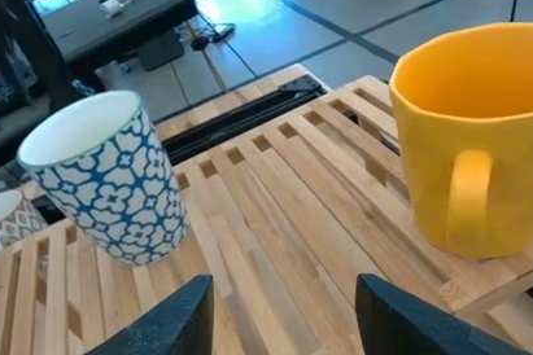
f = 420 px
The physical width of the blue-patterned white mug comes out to 7.4 cm.
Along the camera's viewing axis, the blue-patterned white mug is 23.8 cm out.
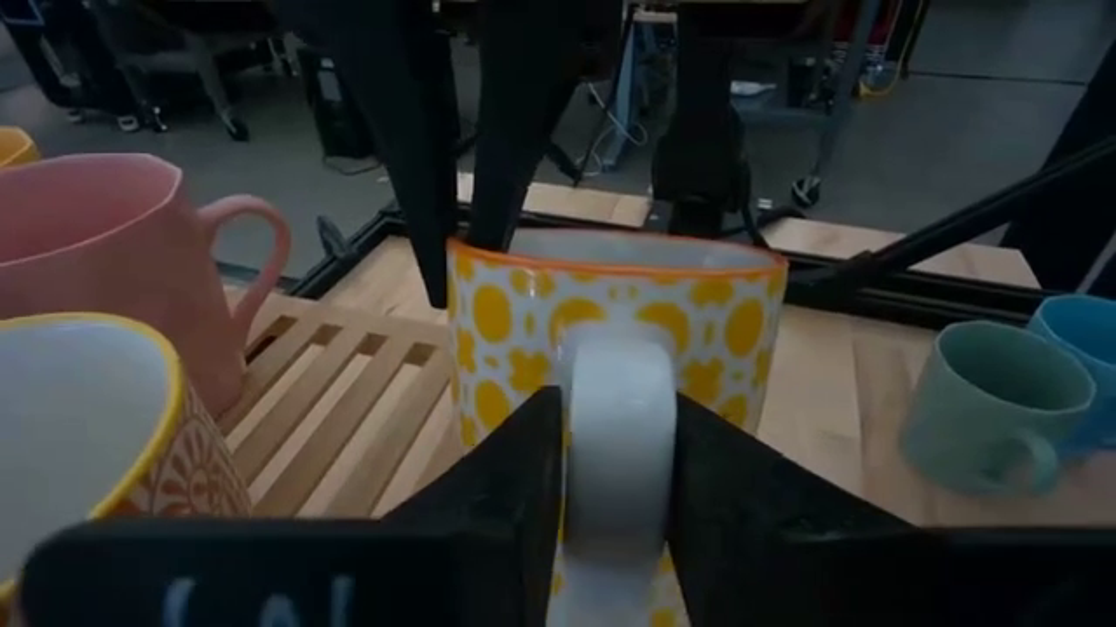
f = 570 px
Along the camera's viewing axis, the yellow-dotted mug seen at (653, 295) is 10.4 cm out.
